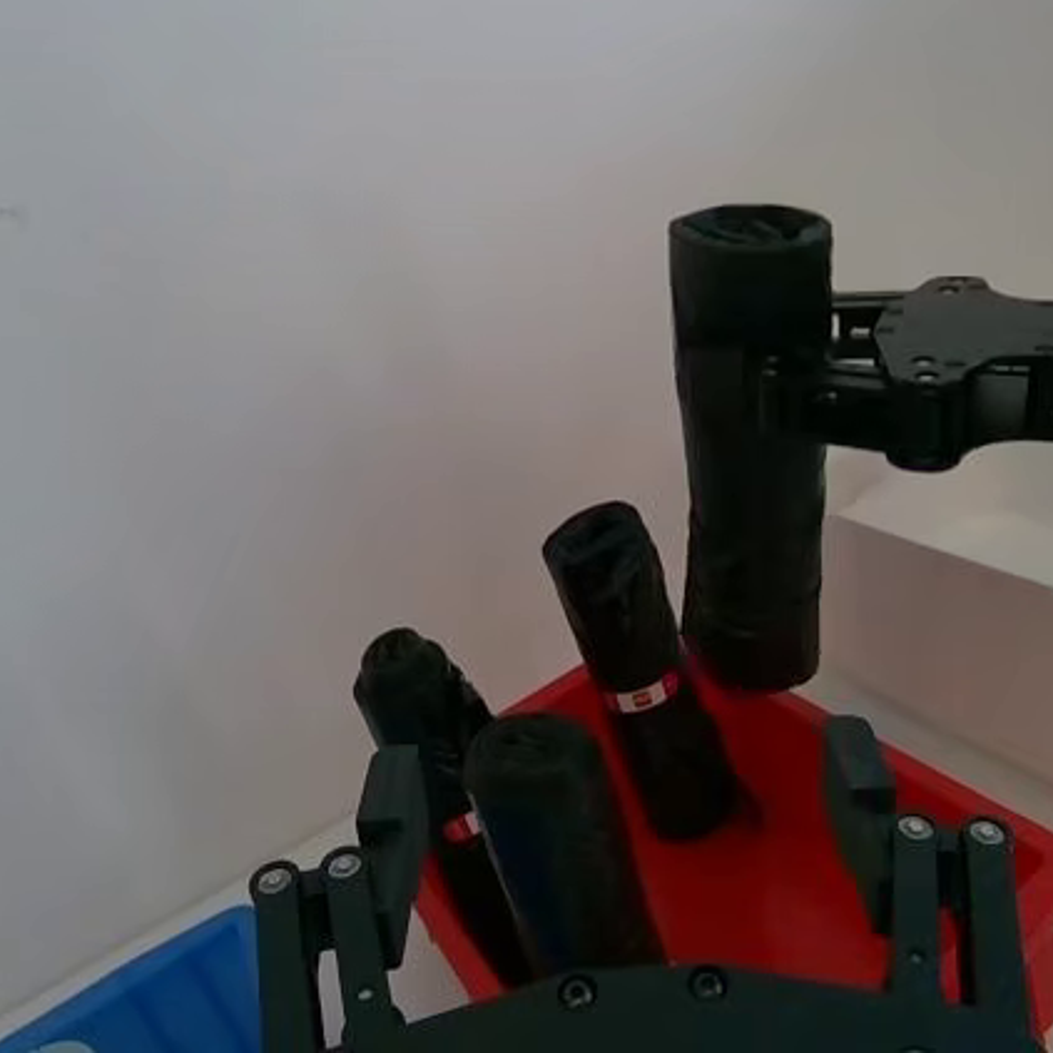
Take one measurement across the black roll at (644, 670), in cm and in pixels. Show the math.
Real span: about 15.6 cm
Edge pixels: (583, 510), (706, 833)
Span in the image = sqrt((706 - 583)^2 + (833 - 510)^2) = 346 px
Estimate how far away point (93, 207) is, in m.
0.429
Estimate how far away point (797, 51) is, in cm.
59.6
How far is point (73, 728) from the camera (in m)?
0.456
